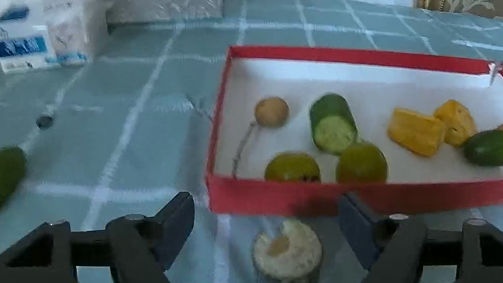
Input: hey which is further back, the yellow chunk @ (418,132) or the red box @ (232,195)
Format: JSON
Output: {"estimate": "yellow chunk"}
